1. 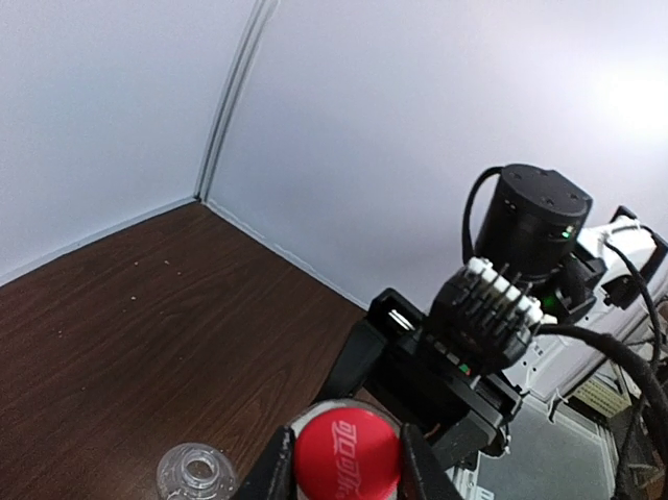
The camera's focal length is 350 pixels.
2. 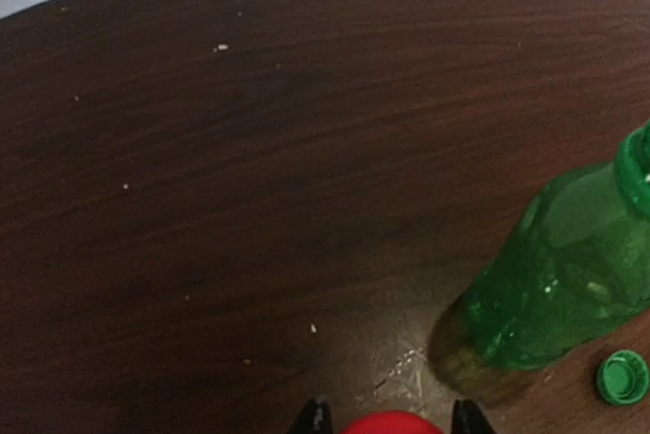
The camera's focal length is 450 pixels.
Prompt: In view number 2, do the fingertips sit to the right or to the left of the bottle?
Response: left

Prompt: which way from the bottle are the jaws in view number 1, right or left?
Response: right

